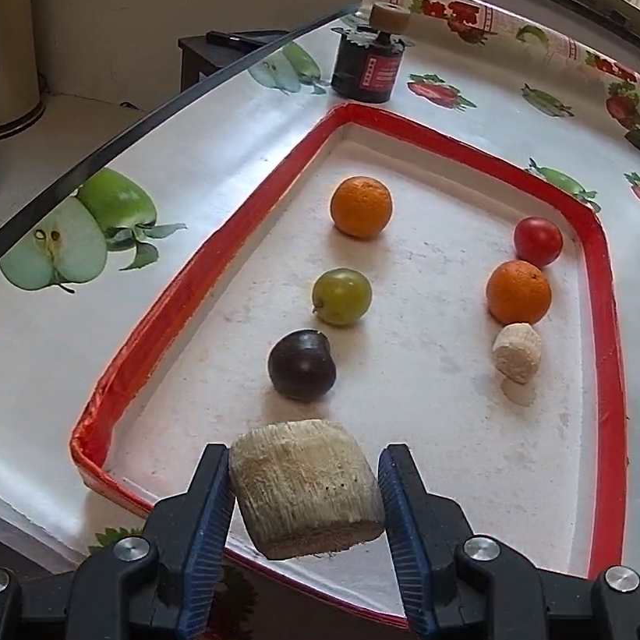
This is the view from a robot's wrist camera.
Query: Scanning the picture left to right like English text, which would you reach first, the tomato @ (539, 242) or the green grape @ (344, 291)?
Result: The green grape
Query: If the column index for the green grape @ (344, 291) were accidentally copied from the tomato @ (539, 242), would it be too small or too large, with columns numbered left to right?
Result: Too large
